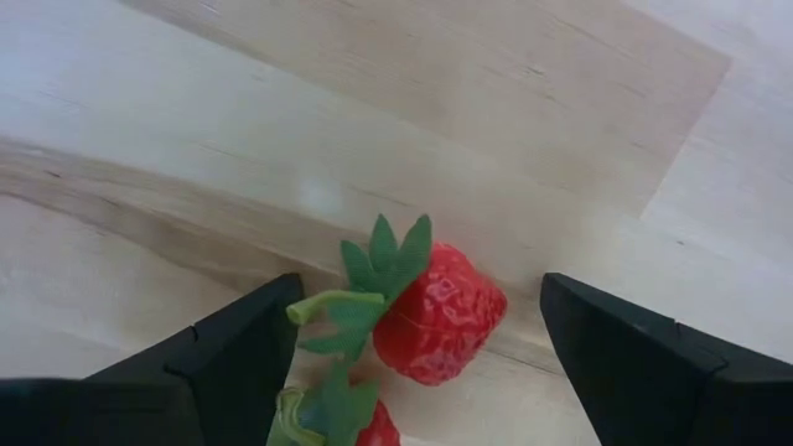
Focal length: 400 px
left or right from the jaws to the green leafy cap near 394,270	left
Aim at the green leafy cap near 394,270 image vertical direction	up
lens-to-green leafy cap near 394,270 distance (centimetres)	9.7
